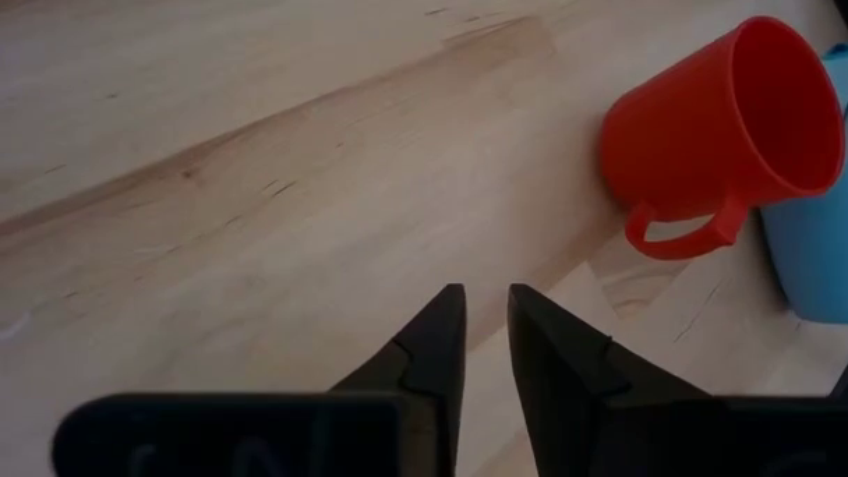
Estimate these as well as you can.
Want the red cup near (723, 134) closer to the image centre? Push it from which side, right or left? right
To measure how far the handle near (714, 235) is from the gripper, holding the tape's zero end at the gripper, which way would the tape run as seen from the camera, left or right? right
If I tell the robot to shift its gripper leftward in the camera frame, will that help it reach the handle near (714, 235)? no
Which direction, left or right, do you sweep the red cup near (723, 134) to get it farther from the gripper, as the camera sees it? right
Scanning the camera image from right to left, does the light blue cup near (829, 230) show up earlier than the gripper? yes
